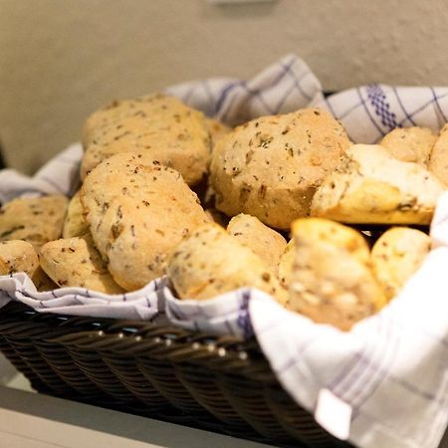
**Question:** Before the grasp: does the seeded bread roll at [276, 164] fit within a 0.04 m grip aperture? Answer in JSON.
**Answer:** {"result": false}

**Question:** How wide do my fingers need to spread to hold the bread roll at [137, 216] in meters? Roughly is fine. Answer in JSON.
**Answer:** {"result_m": 0.07}

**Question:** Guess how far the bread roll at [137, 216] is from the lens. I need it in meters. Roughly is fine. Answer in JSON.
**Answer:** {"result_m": 0.59}

